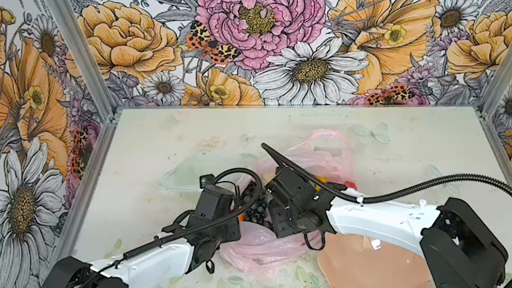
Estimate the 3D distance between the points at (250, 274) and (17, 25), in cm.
73.7
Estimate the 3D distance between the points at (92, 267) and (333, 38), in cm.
83.7
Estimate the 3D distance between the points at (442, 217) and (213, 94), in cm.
86.3
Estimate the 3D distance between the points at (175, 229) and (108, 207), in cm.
44.2
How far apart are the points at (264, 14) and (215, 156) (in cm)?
41.1
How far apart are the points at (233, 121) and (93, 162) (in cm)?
42.8
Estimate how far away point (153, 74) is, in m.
1.181
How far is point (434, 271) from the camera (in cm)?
52.5
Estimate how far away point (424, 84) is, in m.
1.227
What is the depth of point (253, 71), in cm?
117.8
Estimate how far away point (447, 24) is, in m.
1.054
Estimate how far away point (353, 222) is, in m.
0.630
